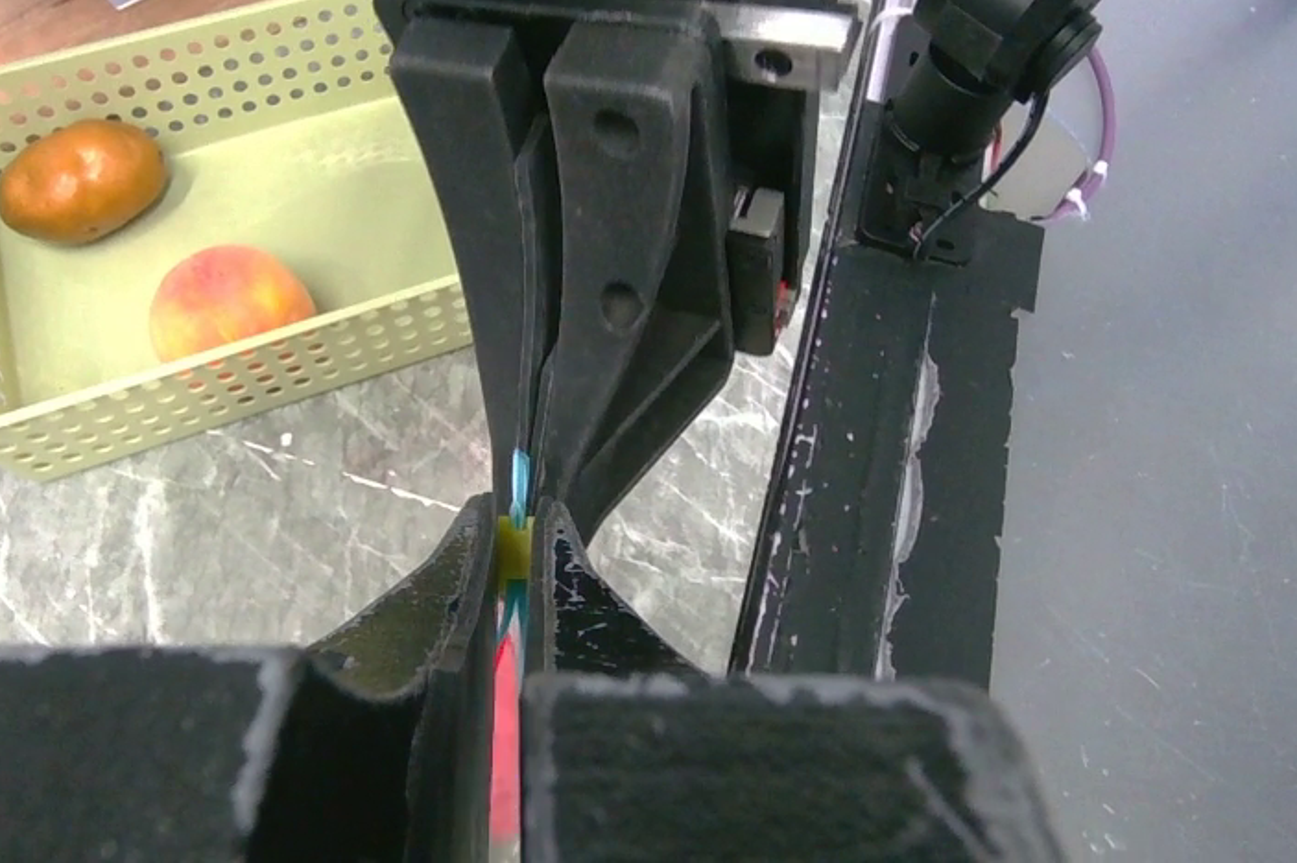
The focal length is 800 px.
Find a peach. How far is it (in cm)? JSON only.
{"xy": [229, 295], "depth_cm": 38.2}
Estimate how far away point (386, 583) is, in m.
0.402
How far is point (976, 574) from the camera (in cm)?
40.9
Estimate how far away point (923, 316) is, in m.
0.467
